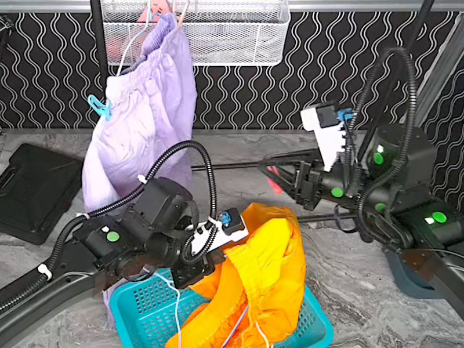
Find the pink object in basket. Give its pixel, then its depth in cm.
(159, 4), 90.1 cm
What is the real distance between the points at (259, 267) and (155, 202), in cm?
25.1
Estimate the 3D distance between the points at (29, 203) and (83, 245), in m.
0.53
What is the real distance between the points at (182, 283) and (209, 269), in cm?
5.0
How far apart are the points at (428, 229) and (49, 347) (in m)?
0.71
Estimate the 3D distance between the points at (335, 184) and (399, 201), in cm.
8.6
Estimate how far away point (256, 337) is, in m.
0.78
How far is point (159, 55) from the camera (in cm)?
71.0
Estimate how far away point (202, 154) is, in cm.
61.6
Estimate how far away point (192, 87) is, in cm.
91.3
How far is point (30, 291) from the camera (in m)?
0.47
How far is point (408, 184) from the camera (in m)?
0.52
